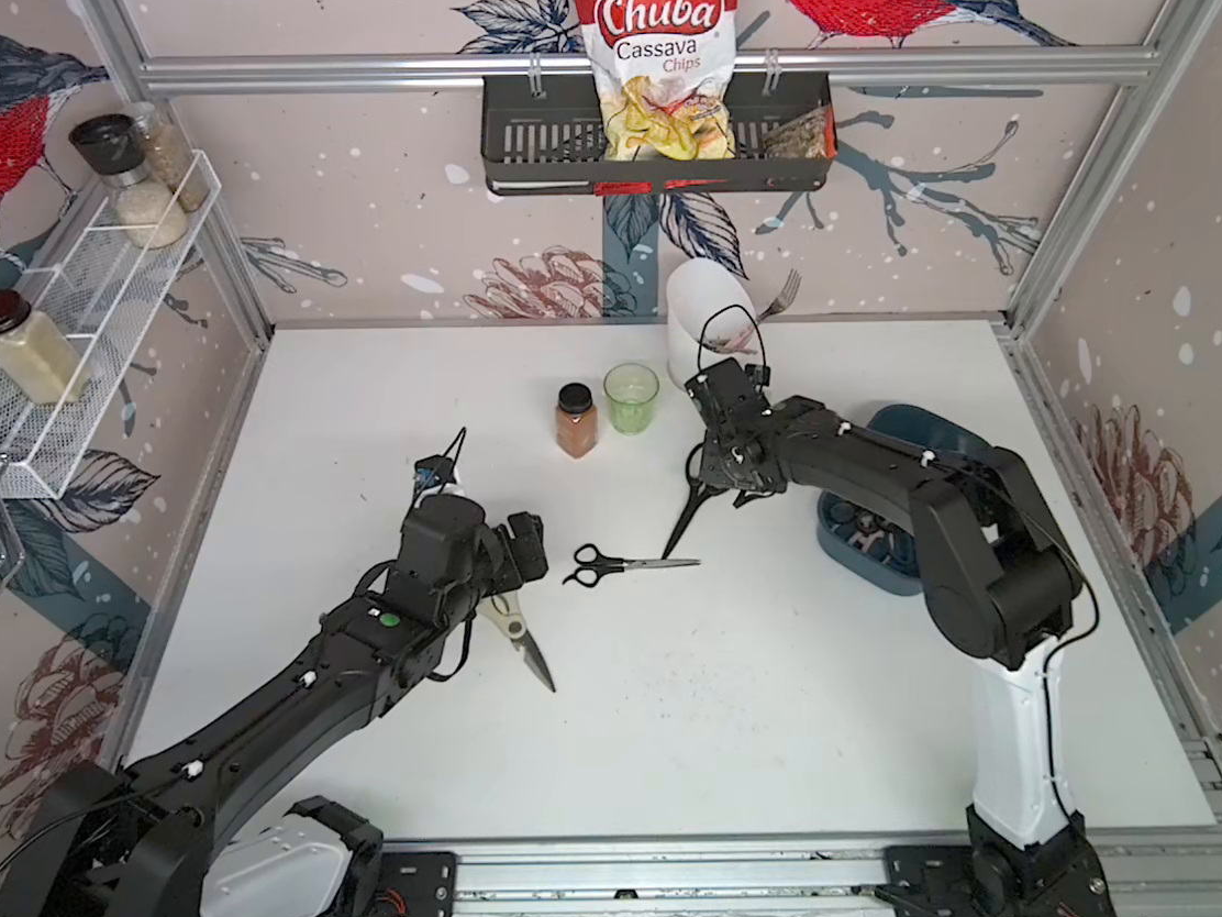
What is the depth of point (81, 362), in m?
0.698
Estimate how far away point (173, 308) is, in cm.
106.2
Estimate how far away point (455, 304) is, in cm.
125.9
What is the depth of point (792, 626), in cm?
92.2
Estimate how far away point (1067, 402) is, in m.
1.167
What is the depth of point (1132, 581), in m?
1.001
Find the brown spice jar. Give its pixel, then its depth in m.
(577, 410), 1.005 m
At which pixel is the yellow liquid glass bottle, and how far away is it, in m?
(31, 349), 0.673 m
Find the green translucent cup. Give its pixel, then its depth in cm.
(631, 389), 109.0 cm
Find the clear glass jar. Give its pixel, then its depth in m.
(168, 150), 0.863 m
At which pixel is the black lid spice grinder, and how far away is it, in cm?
(113, 147), 78.7 cm
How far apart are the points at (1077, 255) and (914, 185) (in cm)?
25.6
